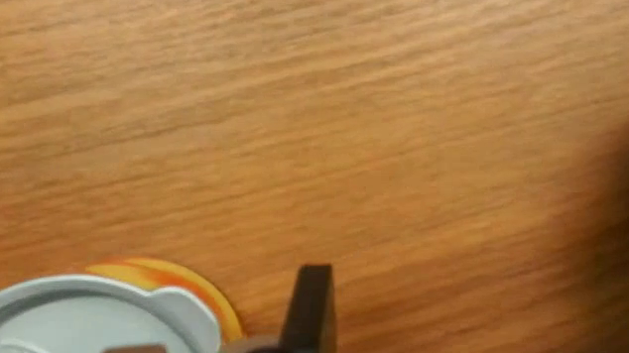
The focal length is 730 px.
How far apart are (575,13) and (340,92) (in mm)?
75

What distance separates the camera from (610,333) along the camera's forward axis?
0.209 metres

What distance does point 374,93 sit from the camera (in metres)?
0.213

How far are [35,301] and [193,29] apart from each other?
0.297ft

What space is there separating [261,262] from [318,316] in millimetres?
82

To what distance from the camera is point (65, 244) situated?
0.212 metres

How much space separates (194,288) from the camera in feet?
0.630

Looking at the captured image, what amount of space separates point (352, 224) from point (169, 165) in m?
0.054

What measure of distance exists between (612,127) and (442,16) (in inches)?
2.41

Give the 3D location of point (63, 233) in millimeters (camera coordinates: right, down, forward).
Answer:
(-68, 16, 212)

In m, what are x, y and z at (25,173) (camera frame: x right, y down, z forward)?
(-0.078, -0.001, 0.213)

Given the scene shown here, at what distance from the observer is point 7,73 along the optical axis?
21.4 cm

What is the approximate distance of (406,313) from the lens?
21.0 cm

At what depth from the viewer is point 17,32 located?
0.214 metres

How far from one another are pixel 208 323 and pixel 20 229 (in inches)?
3.15

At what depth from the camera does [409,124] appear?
8.37 inches

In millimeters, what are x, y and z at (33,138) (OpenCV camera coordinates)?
(-76, -10, 213)

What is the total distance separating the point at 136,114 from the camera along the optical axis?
0.700ft
